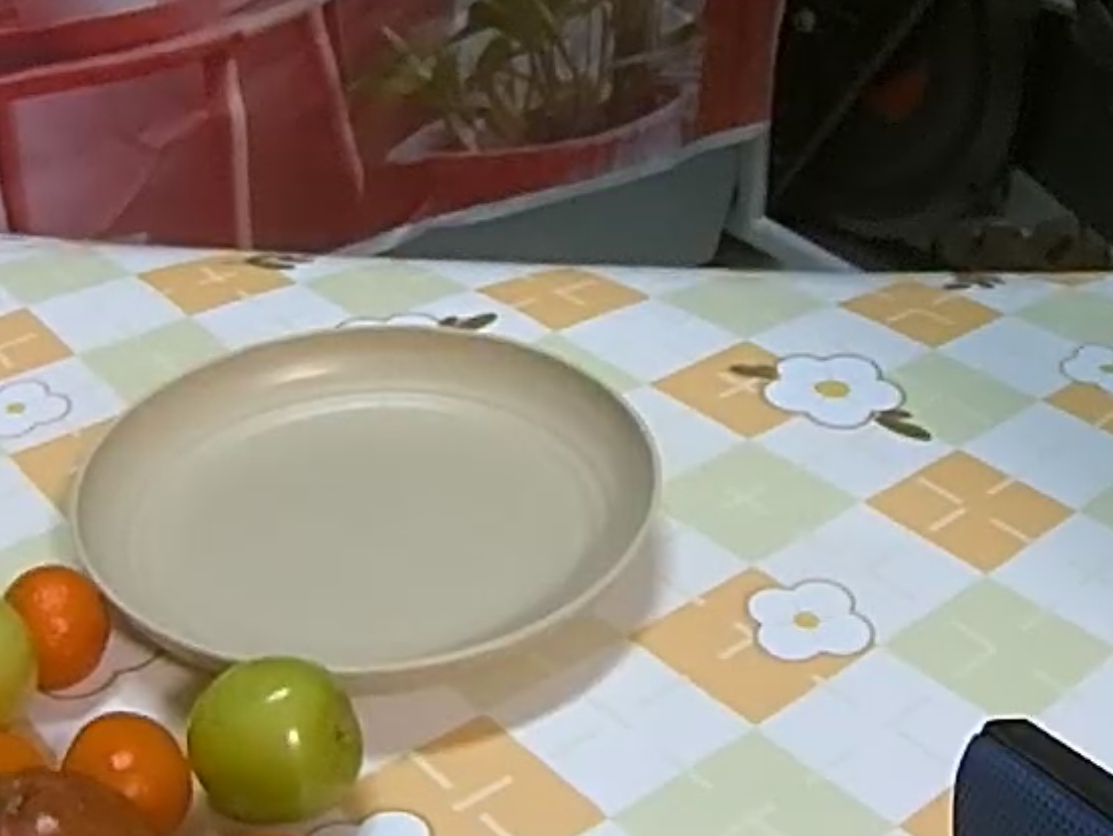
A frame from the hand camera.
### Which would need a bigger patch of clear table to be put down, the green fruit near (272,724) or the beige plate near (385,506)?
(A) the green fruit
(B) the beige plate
(B) the beige plate

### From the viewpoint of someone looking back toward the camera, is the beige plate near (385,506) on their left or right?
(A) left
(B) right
(B) right

